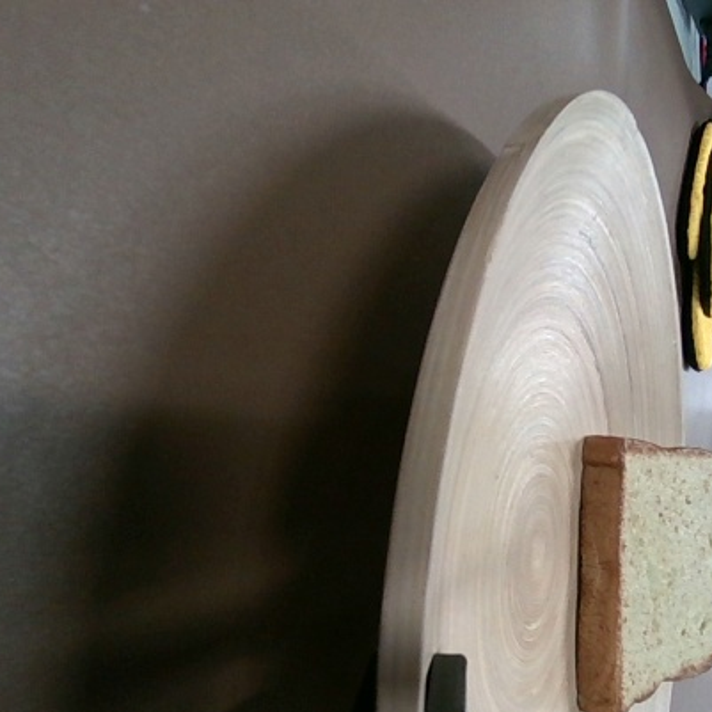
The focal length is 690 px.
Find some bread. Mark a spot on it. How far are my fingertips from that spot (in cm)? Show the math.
Where the fingertips would meet: pixel (417, 694), depth ≈ 16.4 cm
Bread: pixel (661, 510), depth ≈ 30.1 cm
Forward = object depth - fingertip depth = 30.1 - 16.4 = 13.7 cm
Right of the fingertips ≈ 9.8 cm
Down from the fingertips ≈ -2.9 cm
Distance = √(forward² + right² + down²) = √(13.7² + 9.8² + (-2.9)²) = 17.1 cm
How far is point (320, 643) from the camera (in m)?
0.160
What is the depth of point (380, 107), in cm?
17.5
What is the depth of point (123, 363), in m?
0.110
